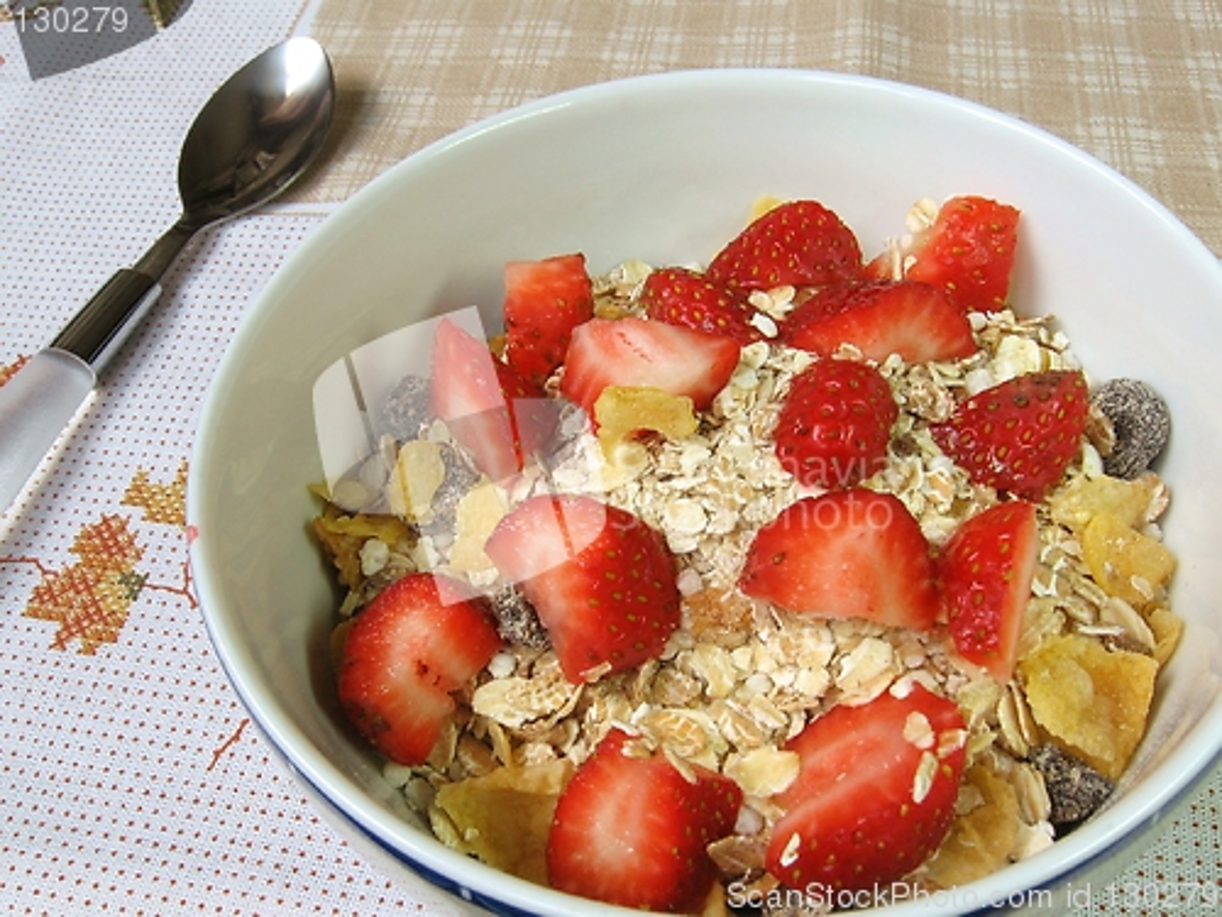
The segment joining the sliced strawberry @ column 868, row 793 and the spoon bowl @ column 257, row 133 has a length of 18.8 cm.
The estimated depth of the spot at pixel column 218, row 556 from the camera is 24.4 cm.
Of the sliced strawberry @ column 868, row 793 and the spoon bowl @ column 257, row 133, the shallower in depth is the sliced strawberry.
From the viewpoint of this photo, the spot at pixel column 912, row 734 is 23.5 cm away.
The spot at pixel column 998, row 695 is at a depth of 24.8 cm.
